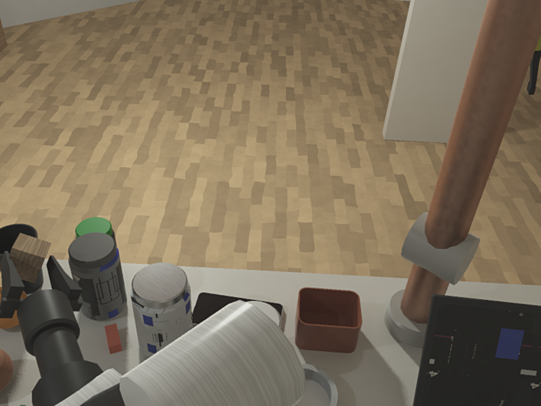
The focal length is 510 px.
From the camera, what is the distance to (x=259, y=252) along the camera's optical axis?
6.576 feet

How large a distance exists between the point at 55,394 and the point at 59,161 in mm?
2125

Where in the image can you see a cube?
[29,256]

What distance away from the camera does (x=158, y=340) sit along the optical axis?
0.724 m

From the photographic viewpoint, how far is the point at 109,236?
30.56 inches

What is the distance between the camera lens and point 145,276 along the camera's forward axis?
715mm

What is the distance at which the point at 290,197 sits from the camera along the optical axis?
2.292 meters

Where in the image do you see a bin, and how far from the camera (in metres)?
(327,314), 0.843 metres

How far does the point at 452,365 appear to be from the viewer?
0.669m

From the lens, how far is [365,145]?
2685 millimetres

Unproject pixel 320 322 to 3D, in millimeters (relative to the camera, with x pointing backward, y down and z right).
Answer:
(-829, 193, 82)

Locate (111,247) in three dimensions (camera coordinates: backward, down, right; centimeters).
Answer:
(-75.7, 6.7, -23.6)

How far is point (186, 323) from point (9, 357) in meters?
0.243

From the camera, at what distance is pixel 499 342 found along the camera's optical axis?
0.657 metres

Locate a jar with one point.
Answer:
(98, 275)

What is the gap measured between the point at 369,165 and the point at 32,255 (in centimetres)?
205.3

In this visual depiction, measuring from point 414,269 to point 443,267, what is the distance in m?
0.064

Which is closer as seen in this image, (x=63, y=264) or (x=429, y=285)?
(x=429, y=285)

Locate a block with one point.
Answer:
(113,338)

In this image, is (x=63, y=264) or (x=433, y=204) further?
(x=63, y=264)

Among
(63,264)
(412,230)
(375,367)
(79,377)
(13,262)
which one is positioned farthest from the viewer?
(63,264)
